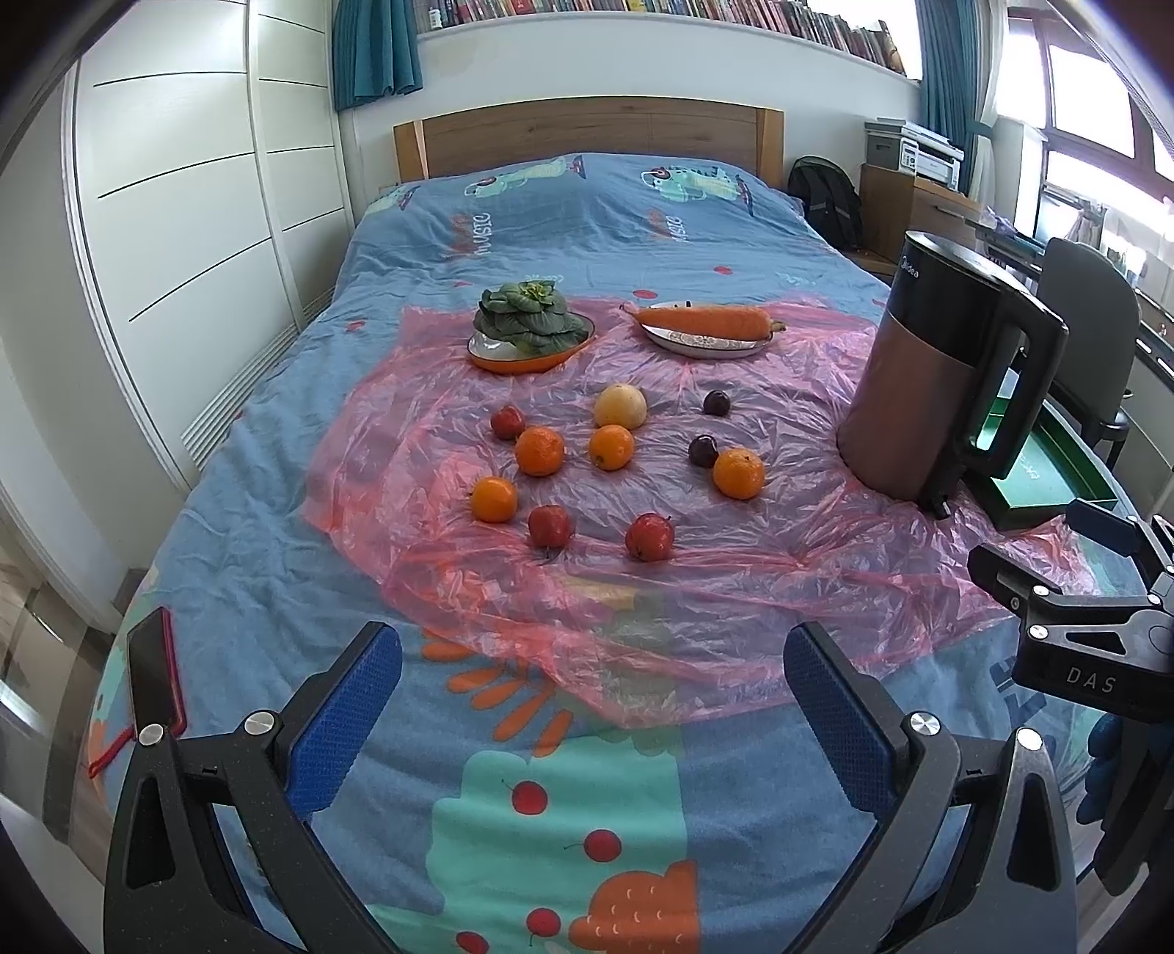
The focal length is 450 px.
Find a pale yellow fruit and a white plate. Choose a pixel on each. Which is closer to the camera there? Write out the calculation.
Pale yellow fruit: pixel (621, 406), depth ≈ 43.3 cm
White plate: pixel (698, 344), depth ≈ 56.1 cm
Comparison: 43.3 < 56.1
Answer: pale yellow fruit
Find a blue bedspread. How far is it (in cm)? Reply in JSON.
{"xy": [293, 587], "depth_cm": 31.8}
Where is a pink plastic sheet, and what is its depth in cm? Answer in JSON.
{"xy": [734, 609], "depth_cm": 28.7}
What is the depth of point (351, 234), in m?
1.47
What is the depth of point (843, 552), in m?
0.31
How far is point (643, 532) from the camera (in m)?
0.32
